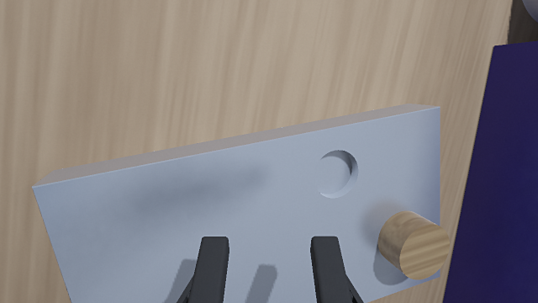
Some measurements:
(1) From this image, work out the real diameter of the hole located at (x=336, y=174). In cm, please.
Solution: Approximately 2.6 cm
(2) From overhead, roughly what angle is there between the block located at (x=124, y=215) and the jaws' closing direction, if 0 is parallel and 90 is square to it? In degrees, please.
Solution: Approximately 8°
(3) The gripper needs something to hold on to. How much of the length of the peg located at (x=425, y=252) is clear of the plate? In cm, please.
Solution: Approximately 1.9 cm
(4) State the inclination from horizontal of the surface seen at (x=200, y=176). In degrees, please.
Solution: Approximately 0°
